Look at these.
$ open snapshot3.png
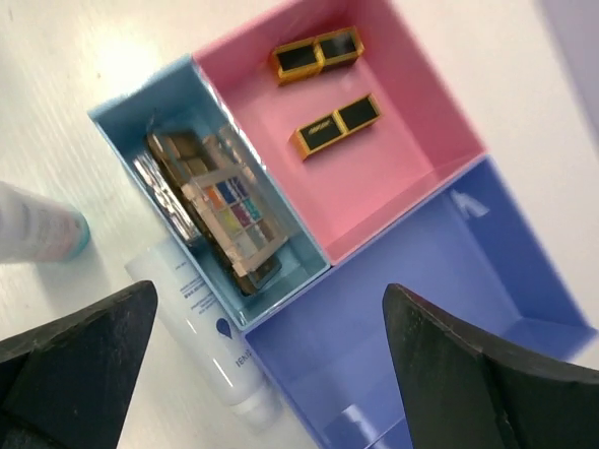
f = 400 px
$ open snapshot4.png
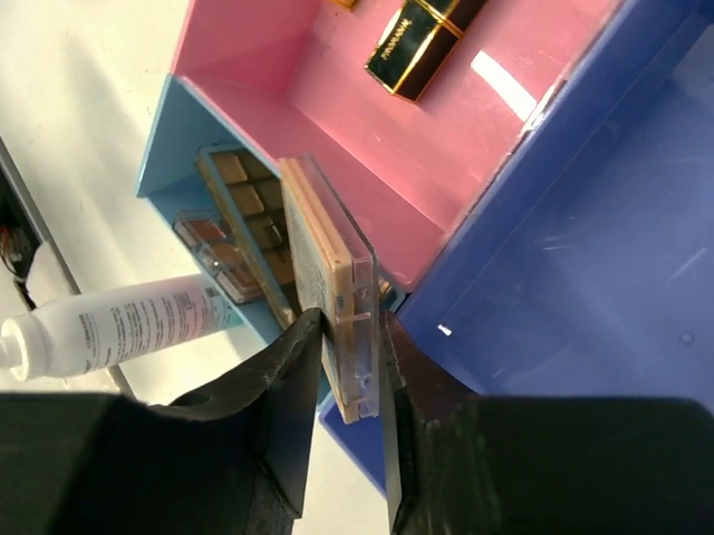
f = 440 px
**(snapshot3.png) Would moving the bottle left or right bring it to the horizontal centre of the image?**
right

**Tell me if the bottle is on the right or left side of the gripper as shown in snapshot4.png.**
left

